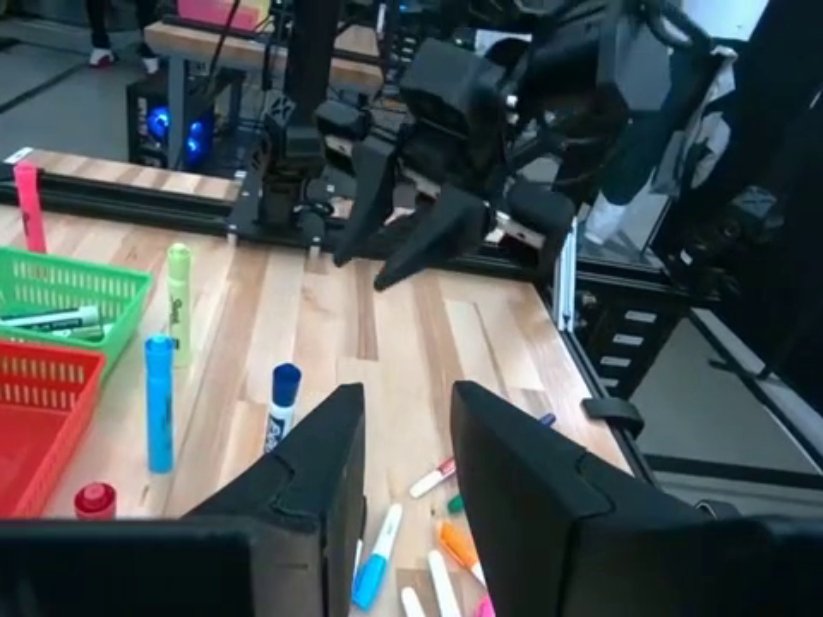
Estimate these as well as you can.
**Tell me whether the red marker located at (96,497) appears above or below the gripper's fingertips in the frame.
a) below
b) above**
a

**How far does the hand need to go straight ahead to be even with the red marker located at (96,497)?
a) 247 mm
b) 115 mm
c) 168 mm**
b

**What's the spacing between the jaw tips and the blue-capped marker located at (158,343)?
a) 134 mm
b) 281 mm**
b

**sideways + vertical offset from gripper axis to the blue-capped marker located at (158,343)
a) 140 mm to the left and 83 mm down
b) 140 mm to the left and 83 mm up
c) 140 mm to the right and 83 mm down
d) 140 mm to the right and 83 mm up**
a

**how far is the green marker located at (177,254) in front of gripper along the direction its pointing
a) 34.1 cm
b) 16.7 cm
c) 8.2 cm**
a

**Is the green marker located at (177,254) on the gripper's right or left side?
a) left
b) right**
a

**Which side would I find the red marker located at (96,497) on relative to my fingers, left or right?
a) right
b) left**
b

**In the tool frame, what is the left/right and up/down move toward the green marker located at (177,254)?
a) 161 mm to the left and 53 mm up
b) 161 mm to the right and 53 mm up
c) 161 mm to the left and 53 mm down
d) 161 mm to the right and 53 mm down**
c

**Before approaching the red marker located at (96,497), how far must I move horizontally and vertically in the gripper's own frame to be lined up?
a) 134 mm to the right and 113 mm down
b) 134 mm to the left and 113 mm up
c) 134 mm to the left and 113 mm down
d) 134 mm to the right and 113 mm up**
c

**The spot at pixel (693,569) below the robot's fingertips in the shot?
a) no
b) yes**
b

